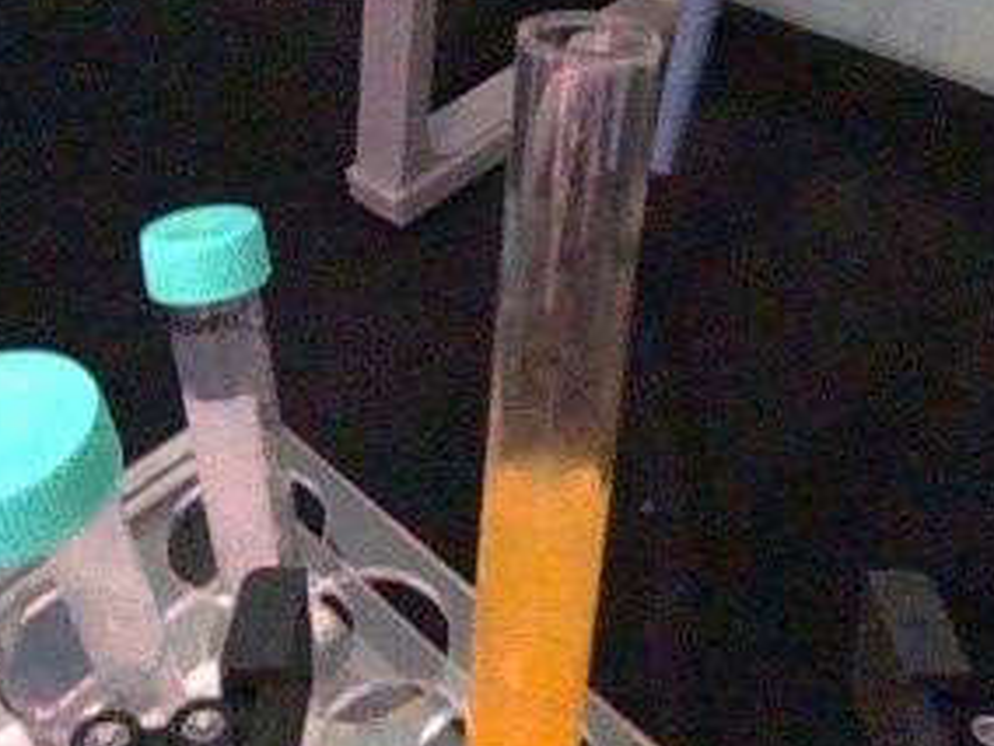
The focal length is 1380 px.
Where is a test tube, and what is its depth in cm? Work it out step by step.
Position in the image: (551, 488)
Opposite edges: (489, 442), (614, 456)
Size in the image = sqrt((614 - 489)**2 + (456 - 442)**2) = 126 px
Real size ~ 1.8 cm
Depth = focal length * real size / size in the image = 1380 * 1.8 / 126 = 19.7 cm
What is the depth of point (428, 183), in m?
0.43
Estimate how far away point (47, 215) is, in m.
0.45
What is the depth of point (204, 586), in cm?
26.3
